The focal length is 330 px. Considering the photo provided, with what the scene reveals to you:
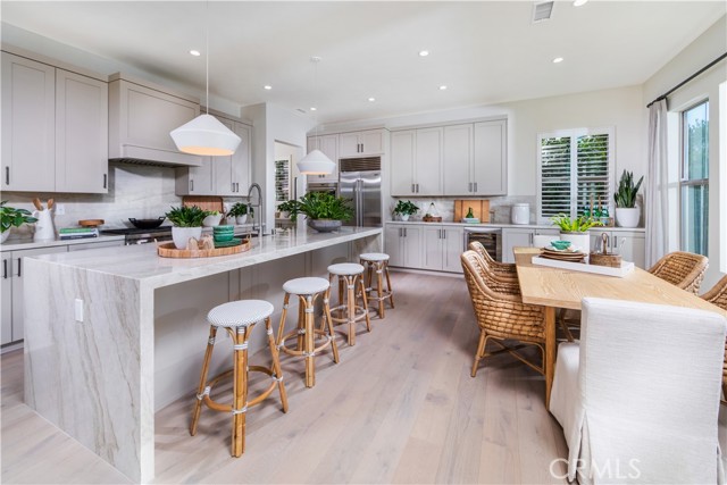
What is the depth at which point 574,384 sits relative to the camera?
157cm

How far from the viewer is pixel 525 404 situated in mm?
1978

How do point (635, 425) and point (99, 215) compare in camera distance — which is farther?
point (99, 215)

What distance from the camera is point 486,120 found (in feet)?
17.3

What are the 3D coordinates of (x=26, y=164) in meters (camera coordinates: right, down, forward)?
(-3.04, -0.71, 2.95)

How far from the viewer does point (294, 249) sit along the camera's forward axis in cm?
226

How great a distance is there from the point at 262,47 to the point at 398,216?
356 cm

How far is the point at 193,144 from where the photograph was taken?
2016mm

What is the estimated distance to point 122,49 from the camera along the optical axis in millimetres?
3482

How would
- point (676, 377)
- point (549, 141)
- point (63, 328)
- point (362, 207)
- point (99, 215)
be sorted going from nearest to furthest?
point (676, 377) < point (63, 328) < point (99, 215) < point (549, 141) < point (362, 207)

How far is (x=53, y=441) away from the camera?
1.66 m

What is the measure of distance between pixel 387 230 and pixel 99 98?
432 centimetres

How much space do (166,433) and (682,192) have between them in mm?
5317

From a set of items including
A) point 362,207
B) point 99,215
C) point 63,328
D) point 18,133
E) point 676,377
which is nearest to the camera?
point 676,377

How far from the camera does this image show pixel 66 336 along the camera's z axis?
1.64m

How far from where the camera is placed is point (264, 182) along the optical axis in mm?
5352

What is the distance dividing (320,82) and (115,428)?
4258 mm

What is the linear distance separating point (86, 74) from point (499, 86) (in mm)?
4930

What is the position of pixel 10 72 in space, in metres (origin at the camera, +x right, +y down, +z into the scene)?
(-3.01, -1.45, 2.79)

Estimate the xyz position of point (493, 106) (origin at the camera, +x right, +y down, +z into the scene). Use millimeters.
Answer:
(2145, -2248, 5391)

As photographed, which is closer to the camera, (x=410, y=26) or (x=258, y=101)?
(x=410, y=26)

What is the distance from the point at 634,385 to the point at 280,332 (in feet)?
6.36
